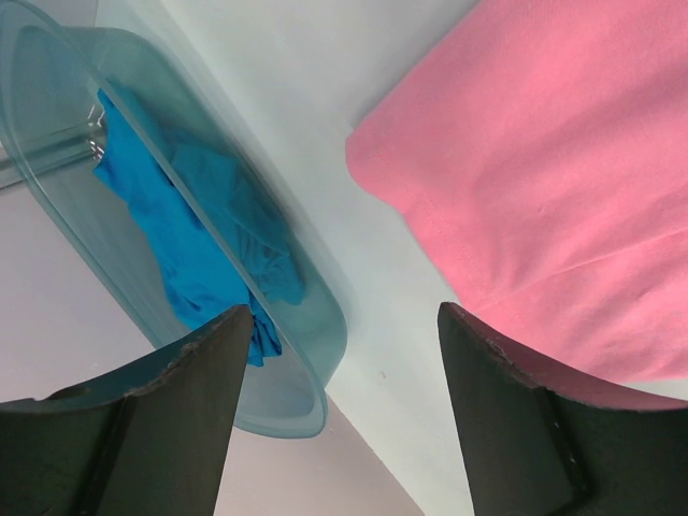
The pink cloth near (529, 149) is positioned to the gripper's right.
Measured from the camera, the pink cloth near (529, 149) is 7.4 in away.
